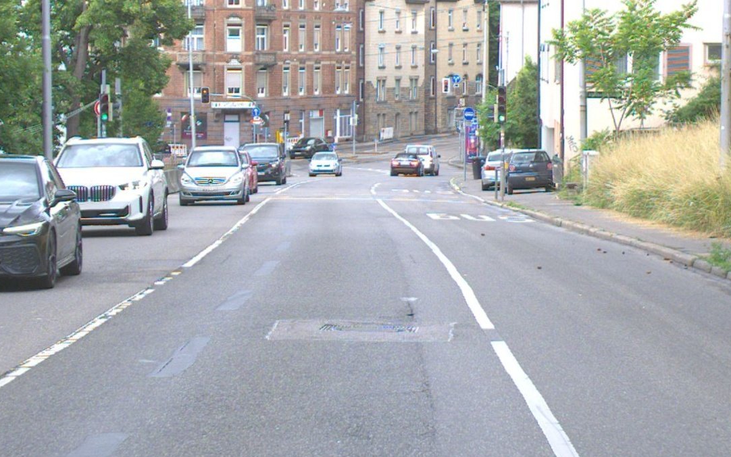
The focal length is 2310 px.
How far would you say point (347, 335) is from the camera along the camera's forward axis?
18122mm

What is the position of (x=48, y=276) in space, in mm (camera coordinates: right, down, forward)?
(-3624, 550, 26552)

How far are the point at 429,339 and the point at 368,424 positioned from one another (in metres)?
5.44

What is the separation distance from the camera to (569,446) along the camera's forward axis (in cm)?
1169

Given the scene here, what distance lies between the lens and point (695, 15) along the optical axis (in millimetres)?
65773

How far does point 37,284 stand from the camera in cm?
2524

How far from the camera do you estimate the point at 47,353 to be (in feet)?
55.3

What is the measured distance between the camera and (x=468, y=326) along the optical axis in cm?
1906

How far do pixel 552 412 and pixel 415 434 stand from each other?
125 centimetres

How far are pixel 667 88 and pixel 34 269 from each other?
42.6m

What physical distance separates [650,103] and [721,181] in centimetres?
3044

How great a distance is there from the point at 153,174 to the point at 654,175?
1177cm

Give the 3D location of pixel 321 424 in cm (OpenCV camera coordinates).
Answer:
(-24, 106, 1260)

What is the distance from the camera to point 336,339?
58.6 feet

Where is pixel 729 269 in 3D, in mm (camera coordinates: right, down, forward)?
(4544, 510, 28885)

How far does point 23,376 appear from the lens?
15.2 meters

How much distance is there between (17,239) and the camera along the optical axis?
24.6 metres
